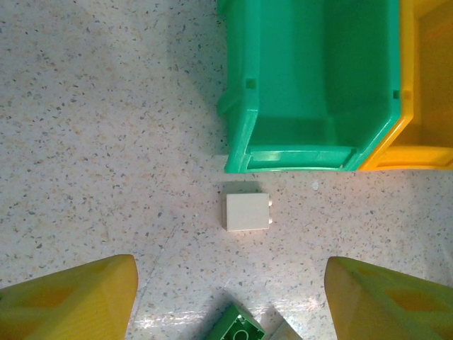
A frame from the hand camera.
Suppose the gripper picks items starting from the bottom of the frame and working up. Which of the white lego at pixel x=245, y=210 or the green lego at pixel x=236, y=325 does it pick first? Return JSON.
Answer: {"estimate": "the green lego"}
Which of the white lego at pixel x=245, y=210 or the green lego at pixel x=236, y=325 has the larger y coordinate if y increases downward in the image? Return JSON.
Answer: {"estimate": "the green lego"}
